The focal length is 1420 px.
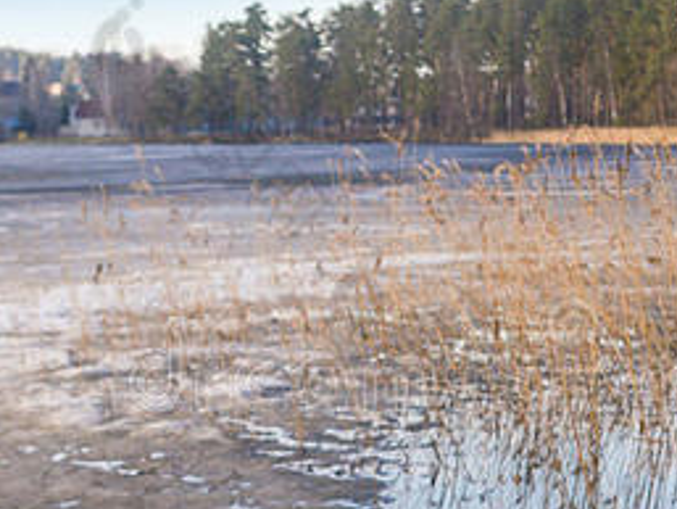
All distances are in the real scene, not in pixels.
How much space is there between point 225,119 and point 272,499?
64546 mm

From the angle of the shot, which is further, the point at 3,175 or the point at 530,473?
the point at 3,175

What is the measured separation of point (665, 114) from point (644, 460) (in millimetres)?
3879

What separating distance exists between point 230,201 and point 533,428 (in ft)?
66.5

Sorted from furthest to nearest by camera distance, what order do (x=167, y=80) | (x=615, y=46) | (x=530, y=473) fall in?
(x=167, y=80), (x=615, y=46), (x=530, y=473)

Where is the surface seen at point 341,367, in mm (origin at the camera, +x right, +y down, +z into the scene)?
(22, 909, 11368)

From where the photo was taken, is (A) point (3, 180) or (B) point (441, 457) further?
(A) point (3, 180)

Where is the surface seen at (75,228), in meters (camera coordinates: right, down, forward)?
(-4.31, -0.42, 23.76)

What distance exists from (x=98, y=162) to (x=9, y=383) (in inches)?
1677

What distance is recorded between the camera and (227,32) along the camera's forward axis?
66167 millimetres

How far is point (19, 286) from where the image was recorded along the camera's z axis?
16640 millimetres

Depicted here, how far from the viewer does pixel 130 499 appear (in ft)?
25.7

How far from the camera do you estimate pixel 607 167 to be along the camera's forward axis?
8758 mm

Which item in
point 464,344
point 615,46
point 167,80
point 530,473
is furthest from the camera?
point 167,80

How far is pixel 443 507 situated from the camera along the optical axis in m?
7.55

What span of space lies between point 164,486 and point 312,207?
58.4ft

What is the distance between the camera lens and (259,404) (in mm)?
10214

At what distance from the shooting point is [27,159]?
196ft

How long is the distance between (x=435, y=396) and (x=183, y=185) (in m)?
25.0

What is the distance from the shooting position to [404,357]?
38.0 ft

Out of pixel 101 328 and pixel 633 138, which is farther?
pixel 101 328

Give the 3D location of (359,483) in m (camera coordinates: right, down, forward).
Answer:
(0.12, 1.30, 8.02)

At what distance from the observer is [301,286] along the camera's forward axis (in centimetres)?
1606
